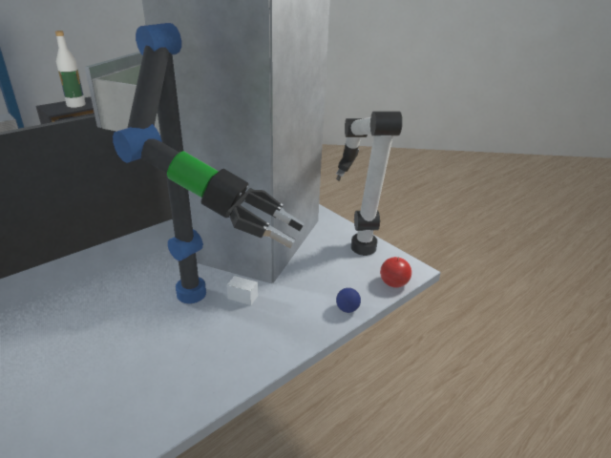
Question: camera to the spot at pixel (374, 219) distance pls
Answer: 121.1 centimeters

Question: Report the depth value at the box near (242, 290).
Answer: 105.8 centimeters

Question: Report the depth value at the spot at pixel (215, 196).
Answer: 73.6 centimeters

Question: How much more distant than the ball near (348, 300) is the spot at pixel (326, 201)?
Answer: 184.5 centimeters

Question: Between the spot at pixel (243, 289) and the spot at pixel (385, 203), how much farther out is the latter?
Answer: 182.1 centimeters

